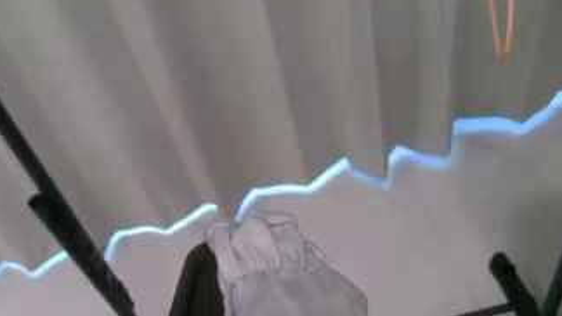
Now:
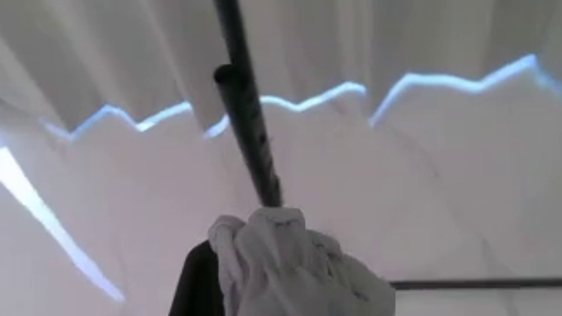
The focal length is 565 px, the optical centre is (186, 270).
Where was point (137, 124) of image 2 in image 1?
[32, 272]
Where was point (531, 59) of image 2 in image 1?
[345, 161]
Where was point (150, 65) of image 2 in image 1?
[32, 219]
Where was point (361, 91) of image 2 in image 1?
[215, 209]
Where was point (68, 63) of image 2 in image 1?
out of view
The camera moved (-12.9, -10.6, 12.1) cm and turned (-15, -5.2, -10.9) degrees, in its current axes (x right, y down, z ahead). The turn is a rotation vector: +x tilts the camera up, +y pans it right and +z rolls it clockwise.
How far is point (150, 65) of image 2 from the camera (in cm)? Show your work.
Match in image 1: (32, 219)
Lens distortion: small
Corrected for the turn = (32, 219) rotated by (15, 5.2, 10.9) degrees = (105, 41)
Parallax in x = 105 - 150 = -45 px
Pixels from centre = 105 - 186 = -81 px
Depth = (focal length · move right - pixels from centre · move ahead) / parallax = (565 · (-12.9) - (-81) · 12.1) / (-45) = (-7288.5 - (-980.1)) / (-45) = -6308.4 / (-45) = 140.2 cm
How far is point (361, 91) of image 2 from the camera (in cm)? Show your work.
Match in image 1: (215, 209)
Lens distortion: small
Corrected for the turn = (215, 209) rotated by (15, 5.2, 10.9) degrees = (297, 63)
Parallax in x = 297 - 361 = -64 px
Pixels from centre = 297 - 186 = 111 px
Depth = (focal length · move right - pixels from centre · move ahead) / parallax = (565 · (-12.9) - 111 · 12.1) / (-64) = (-7288.5 - 1343.1) / (-64) = -8631.6 / (-64) = 134.9 cm
